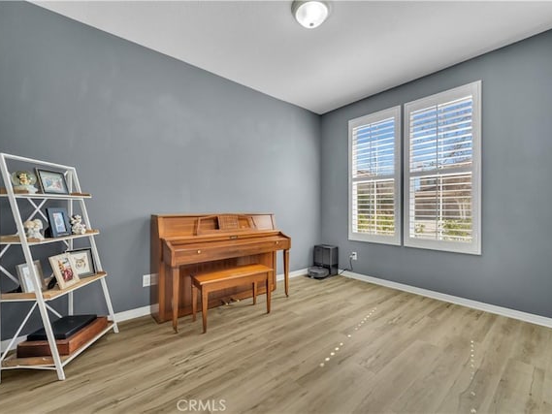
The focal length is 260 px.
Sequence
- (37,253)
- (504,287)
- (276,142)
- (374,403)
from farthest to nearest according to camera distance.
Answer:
1. (276,142)
2. (504,287)
3. (37,253)
4. (374,403)

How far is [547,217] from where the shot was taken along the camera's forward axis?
2.28 meters

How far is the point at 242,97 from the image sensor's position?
134 inches

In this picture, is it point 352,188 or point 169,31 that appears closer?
point 169,31

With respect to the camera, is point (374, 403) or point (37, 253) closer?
point (374, 403)

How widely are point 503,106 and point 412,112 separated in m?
0.89

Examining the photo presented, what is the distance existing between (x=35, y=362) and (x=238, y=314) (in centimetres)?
148

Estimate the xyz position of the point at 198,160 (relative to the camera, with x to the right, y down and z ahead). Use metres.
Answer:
(-0.89, -0.53, 3.01)

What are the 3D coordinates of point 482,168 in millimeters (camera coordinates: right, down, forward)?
(2146, -401, 2633)

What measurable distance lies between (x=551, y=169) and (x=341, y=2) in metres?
2.33

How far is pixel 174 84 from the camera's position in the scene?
9.30ft

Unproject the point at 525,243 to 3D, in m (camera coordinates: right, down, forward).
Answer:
(2.37, 0.35, 2.40)

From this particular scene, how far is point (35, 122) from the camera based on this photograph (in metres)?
2.13

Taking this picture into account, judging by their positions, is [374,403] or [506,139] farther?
[506,139]

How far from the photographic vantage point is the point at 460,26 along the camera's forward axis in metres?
2.24

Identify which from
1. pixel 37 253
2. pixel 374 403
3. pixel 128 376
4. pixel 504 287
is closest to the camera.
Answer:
pixel 374 403

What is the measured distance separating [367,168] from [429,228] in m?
1.18

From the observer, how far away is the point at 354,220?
3.91 meters

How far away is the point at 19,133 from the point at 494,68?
4.31 metres

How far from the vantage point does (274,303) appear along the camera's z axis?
290 cm

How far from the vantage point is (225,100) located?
324 centimetres

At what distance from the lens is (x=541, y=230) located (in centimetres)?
231

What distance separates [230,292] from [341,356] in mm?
1523
